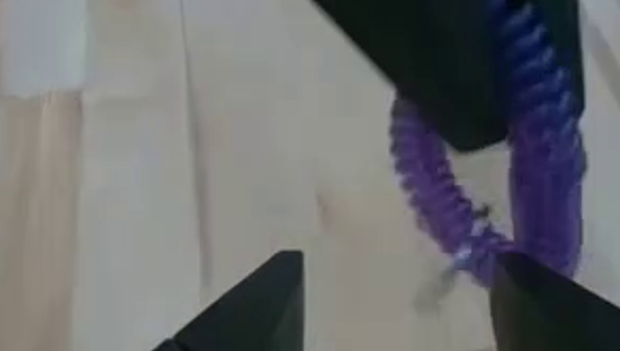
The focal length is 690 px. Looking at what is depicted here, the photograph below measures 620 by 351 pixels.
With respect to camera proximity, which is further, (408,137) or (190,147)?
(190,147)

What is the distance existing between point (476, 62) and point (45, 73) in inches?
9.90

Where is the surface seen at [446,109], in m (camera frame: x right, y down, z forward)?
(0.020, -0.009, 0.098)

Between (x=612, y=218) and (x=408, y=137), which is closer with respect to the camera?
(x=408, y=137)

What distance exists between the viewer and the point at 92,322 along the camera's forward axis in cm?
22.9

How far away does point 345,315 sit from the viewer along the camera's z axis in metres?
0.222

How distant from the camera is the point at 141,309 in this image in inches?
9.07

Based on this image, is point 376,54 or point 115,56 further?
point 115,56

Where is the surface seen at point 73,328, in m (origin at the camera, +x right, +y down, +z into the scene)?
(-0.077, 0.050, 0.228)

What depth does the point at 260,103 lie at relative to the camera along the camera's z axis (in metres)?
0.281

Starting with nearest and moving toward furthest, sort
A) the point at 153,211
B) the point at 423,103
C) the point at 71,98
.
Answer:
the point at 423,103
the point at 153,211
the point at 71,98

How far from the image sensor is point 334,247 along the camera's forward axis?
0.238m

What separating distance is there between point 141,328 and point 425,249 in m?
0.098

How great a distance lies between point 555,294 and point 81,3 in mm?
296

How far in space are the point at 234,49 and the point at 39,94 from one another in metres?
0.084

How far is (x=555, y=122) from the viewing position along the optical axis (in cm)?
9.6

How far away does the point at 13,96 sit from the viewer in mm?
296

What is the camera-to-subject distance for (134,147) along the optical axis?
0.273 metres

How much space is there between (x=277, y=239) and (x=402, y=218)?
4.5cm

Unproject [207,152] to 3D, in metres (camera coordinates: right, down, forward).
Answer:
(-0.039, -0.009, 0.268)

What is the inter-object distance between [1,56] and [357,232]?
0.185 meters

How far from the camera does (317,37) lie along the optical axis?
0.991 ft

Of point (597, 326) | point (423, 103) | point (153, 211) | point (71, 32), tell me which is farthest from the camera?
point (71, 32)
